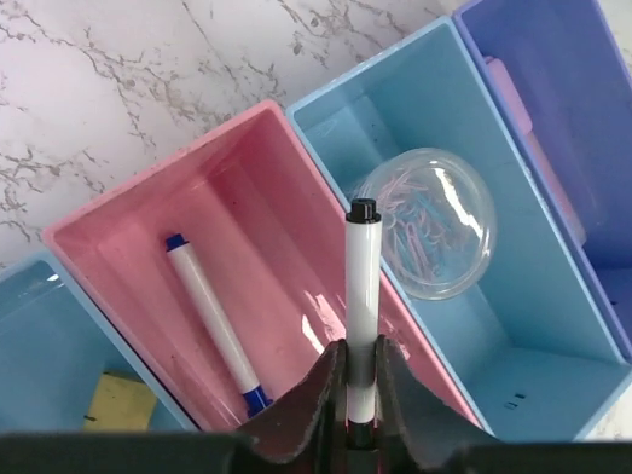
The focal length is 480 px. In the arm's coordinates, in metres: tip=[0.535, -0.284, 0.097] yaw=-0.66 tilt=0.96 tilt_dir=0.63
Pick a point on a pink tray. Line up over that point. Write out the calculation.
Pink tray: pixel (268, 229)
Where the gripper would land: (360, 351)
Error right in the picture ≈ -0.015 m
Error up in the picture ≈ 0.048 m
Picture right, in the arm's axes = (cos(yaw), sin(yaw)) = (cos(-0.66), sin(-0.66)) = (0.790, -0.613)
Picture up, in the arm's axes = (-sin(yaw), cos(yaw)) = (0.613, 0.790)
Move = error right × picture right + error up × picture up = -0.015 × (0.790, -0.613) + 0.048 × (0.613, 0.790) = (0.018, 0.047) m
Target = tip + move = (0.535, -0.284) + (0.018, 0.047) = (0.553, -0.237) m
Length of the move = √(0.018² + 0.047²) = 0.050 m
Already lined up (within 0.02 m)? 0.050 ≥ 0.02, so no
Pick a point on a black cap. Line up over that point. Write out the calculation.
Black cap: pixel (363, 212)
Where the gripper would land: (360, 351)
Error right in the picture ≈ -0.008 m
Error up in the picture ≈ 0.038 m
Picture right, in the arm's axes = (cos(yaw), sin(yaw)) = (cos(-0.66), sin(-0.66)) = (0.790, -0.613)
Picture up, in the arm's axes = (-sin(yaw), cos(yaw)) = (0.613, 0.790)
Move = error right × picture right + error up × picture up = -0.008 × (0.790, -0.613) + 0.038 × (0.613, 0.790) = (0.017, 0.035) m
Target = tip + move = (0.535, -0.284) + (0.017, 0.035) = (0.552, -0.249) m
Length of the move = √(0.017² + 0.035²) = 0.039 m
Already lined up (within 0.02 m)? 0.039 ≥ 0.02, so no
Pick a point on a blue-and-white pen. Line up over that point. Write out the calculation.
Blue-and-white pen: pixel (213, 324)
Where the gripper would land: (360, 351)
Error right in the picture ≈ -0.039 m
Error up in the picture ≈ 0.006 m
Picture right, in the arm's axes = (cos(yaw), sin(yaw)) = (cos(-0.66), sin(-0.66)) = (0.790, -0.613)
Picture up, in the arm's axes = (-sin(yaw), cos(yaw)) = (0.613, 0.790)
Move = error right × picture right + error up × picture up = -0.039 × (0.790, -0.613) + 0.006 × (0.613, 0.790) = (-0.027, 0.029) m
Target = tip + move = (0.535, -0.284) + (-0.027, 0.029) = (0.508, -0.255) m
Length of the move = √((-0.027)² + 0.029²) = 0.040 m
Already lined up (within 0.02 m)? 0.040 ≥ 0.02, so no
